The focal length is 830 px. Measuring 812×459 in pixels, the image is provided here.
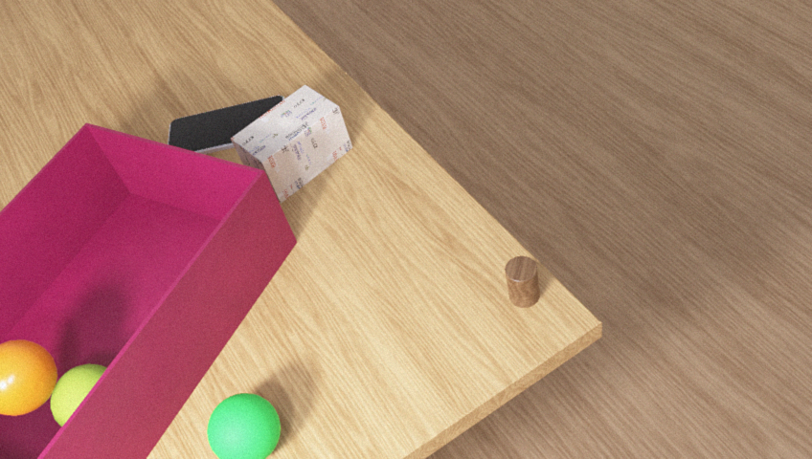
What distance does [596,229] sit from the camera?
68.38 inches

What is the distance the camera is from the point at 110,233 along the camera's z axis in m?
1.01

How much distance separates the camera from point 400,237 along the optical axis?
0.93m

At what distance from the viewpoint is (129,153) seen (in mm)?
966

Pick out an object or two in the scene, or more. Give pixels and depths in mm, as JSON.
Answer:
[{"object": "box", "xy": [294, 141], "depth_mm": 958}, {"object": "phone", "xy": [217, 125], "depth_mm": 1097}]

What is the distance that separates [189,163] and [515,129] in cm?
117.7

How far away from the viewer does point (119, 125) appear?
1150 millimetres

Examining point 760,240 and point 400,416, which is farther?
point 760,240

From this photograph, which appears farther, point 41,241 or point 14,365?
point 41,241

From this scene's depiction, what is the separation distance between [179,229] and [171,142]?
157 mm

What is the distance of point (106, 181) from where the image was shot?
3.324 ft

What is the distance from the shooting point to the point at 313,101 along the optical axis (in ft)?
3.25

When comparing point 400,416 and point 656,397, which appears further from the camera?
point 656,397

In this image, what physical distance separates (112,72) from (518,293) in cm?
75.1

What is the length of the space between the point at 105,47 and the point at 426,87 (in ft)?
3.26

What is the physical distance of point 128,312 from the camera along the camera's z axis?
92.6 cm

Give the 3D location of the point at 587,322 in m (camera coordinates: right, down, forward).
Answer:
(0.177, 0.091, 0.811)

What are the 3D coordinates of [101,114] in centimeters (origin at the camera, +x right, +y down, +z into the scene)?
(-43.2, -16.3, 117.5)
